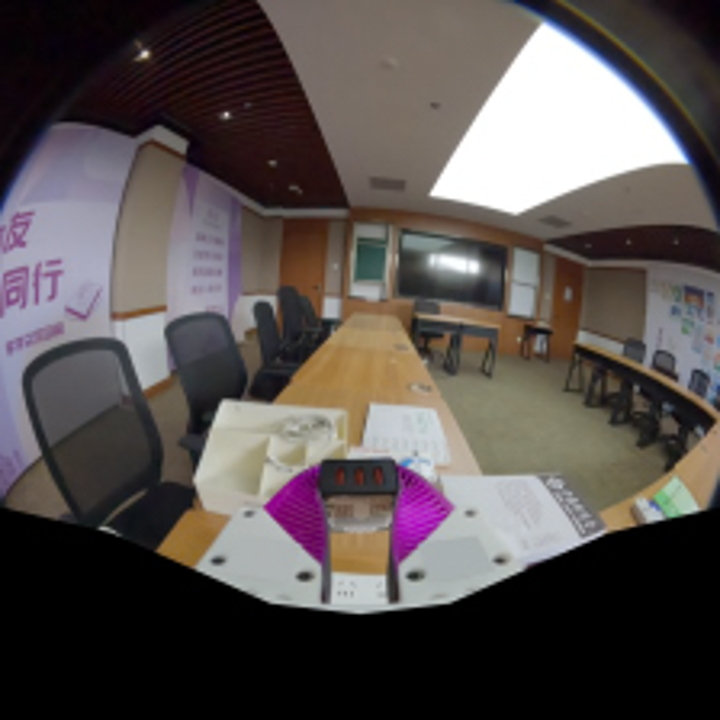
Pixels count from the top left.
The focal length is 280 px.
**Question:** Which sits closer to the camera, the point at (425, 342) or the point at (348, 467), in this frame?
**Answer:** the point at (348, 467)

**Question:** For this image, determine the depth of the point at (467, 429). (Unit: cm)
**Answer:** about 225 centimeters

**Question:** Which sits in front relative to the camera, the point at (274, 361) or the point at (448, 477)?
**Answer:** the point at (448, 477)

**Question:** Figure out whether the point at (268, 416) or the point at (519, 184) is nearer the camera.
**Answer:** the point at (268, 416)

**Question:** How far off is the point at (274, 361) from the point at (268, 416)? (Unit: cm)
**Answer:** about 136 centimeters

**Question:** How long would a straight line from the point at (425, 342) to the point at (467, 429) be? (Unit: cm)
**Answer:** about 233 centimeters

